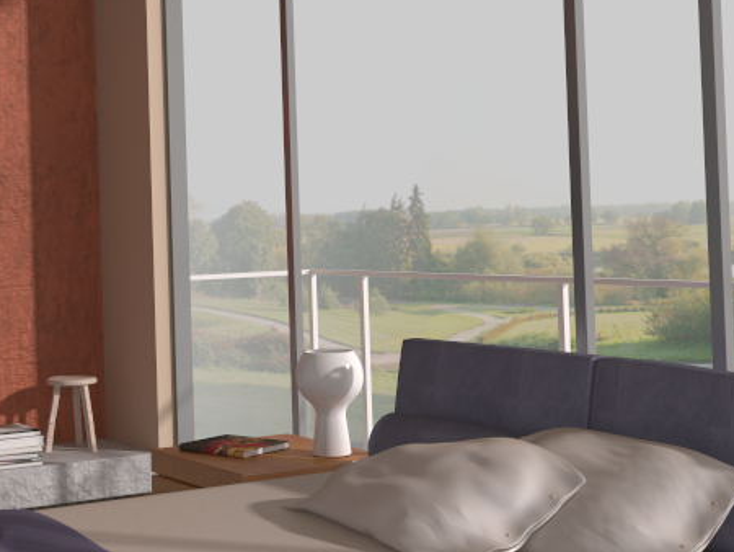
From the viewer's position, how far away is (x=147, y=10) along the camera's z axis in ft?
21.8

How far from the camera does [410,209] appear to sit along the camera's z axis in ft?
77.2

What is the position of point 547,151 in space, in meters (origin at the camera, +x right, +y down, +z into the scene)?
(2.83, -1.99, 23.32)

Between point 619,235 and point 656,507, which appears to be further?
point 619,235

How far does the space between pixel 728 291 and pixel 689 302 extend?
64.1ft

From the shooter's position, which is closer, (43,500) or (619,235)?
(43,500)

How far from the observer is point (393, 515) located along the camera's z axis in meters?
3.49

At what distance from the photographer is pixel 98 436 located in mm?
7181

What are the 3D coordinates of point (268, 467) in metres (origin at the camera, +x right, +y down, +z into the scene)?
(-0.31, 0.60, 4.60)

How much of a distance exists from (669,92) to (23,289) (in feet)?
58.0

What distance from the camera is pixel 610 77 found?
23200 mm

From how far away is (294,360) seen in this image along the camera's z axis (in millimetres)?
5991

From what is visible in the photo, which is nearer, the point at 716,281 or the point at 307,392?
the point at 716,281

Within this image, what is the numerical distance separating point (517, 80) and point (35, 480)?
1783 centimetres

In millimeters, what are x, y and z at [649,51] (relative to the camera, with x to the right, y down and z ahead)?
(4403, -3527, 23134)

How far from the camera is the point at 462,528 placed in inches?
134

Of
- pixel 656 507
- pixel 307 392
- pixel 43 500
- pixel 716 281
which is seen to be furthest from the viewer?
pixel 43 500

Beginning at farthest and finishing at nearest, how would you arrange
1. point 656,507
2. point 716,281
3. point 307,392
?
1. point 307,392
2. point 716,281
3. point 656,507

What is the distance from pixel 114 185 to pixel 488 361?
3225mm

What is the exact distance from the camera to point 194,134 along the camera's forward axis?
77.8 ft

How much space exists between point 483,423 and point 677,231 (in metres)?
19.5

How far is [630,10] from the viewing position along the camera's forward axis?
23127 mm

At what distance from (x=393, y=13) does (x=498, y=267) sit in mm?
4392
